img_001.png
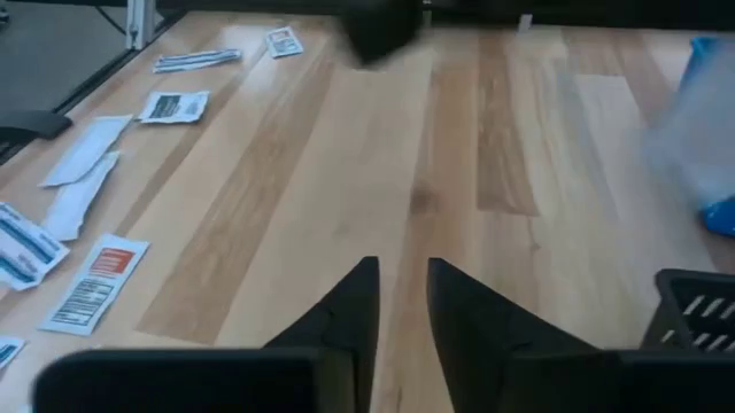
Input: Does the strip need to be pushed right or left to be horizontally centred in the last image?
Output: right
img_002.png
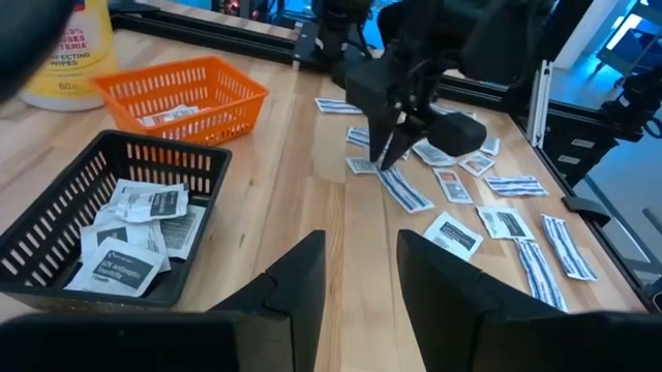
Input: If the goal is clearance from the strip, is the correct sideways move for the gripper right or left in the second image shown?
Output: left
